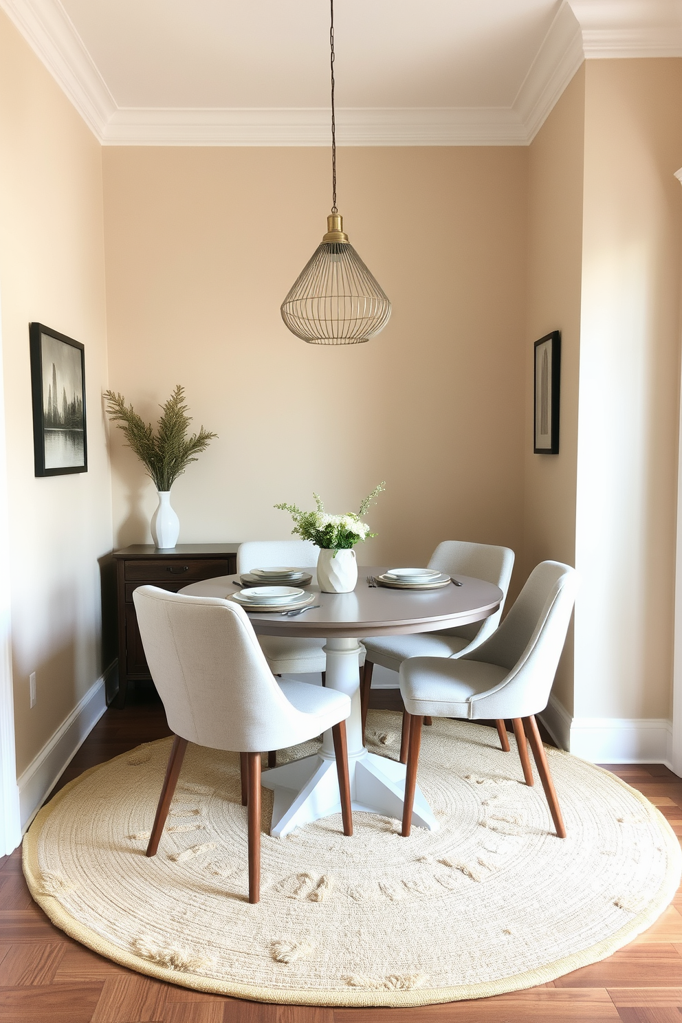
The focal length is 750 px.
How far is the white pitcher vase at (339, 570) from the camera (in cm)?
265.2
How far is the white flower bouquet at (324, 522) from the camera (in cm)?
263.5
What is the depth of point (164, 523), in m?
3.883
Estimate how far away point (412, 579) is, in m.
2.770
